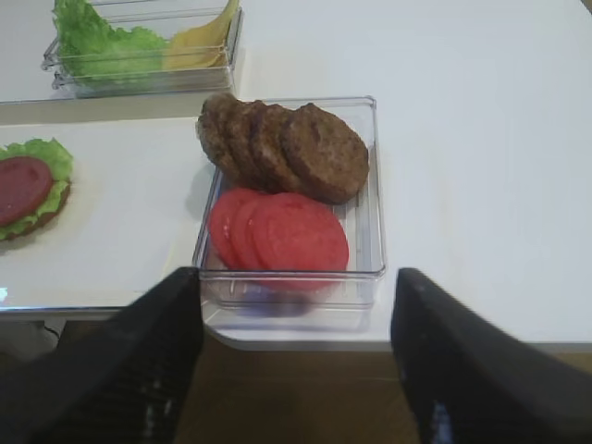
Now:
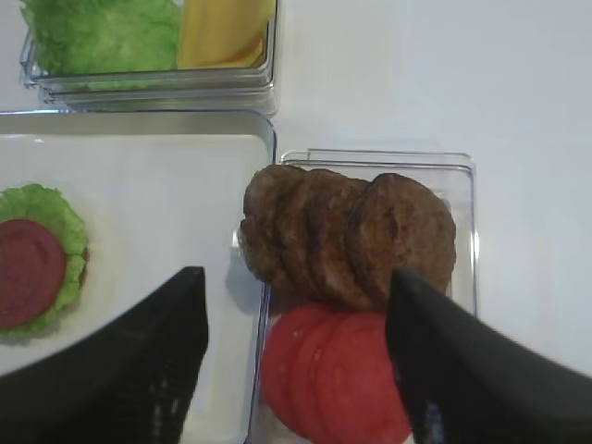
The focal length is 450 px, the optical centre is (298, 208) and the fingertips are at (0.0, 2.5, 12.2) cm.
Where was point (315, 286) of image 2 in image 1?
[254, 163]
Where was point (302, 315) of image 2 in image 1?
[244, 191]
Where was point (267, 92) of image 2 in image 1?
[227, 76]
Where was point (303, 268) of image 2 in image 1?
[245, 149]
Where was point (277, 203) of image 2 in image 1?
[227, 113]
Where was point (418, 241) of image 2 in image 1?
[338, 151]
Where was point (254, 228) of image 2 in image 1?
[209, 117]
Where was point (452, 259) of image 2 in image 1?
[366, 169]
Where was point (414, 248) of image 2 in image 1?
[334, 153]
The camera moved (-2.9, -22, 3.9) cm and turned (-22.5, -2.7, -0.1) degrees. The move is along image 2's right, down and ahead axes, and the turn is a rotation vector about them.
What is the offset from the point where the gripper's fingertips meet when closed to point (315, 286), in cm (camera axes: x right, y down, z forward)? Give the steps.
Match in image 1: (254, 163)
Lens distortion: small
Without the rotation = (254, 163) rotated by (22.5, 2.7, 0.1) degrees = (272, -33)
Parallax in y = -33 - 286 = -319 px
Pixels from centre = -33 - 208 = -241 px
Depth = (focal length * move down - pixels from centre * move ahead) / parallax = (450 * (-22) - (-241) * 3.9) / (-319) = (-9900 - (-939.9)) / (-319) = -8960.1 / (-319) = 28.1 cm
Right of the camera = (x - centre x) * depth / focal length = (315 - 298) * 28.1 / 450 = 1.1 cm
Down from the camera = (y - centre y) * depth / focal length = (286 - 208) * 28.1 / 450 = 4.9 cm
Offset = (right, down, depth) - fingertips = (1.1, 4.9, 28.1) - (0.0, 2.5, 12.2) = (1.1, 2.4, 15.9) cm
Would the fingertips close on that exact spot? no
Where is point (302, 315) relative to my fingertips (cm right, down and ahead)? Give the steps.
Match in image 1: (244, 191)
Lens distortion: small
Without the rotation = (244, 191) rotated by (22.5, 2.7, 0.1) degrees = (262, 2)
Parallax in y = 2 - 315 = -313 px
Pixels from centre = 2 - 208 = -206 px
Depth = (focal length * move down - pixels from centre * move ahead) / parallax = (450 * (-22) - (-206) * 3.9) / (-313) = (-9900 - (-803.4)) / (-313) = -9096.6 / (-313) = 29.1 cm
Right of the camera = (x - centre x) * depth / focal length = (302 - 298) * 29.1 / 450 = 0.3 cm
Down from the camera = (y - centre y) * depth / focal length = (315 - 208) * 29.1 / 450 = 6.9 cm
Offset = (right, down, depth) - fingertips = (0.3, 6.9, 29.1) - (0.0, 2.5, 12.2) = (0.3, 4.4, 16.9) cm
Would the fingertips close on that exact spot? no
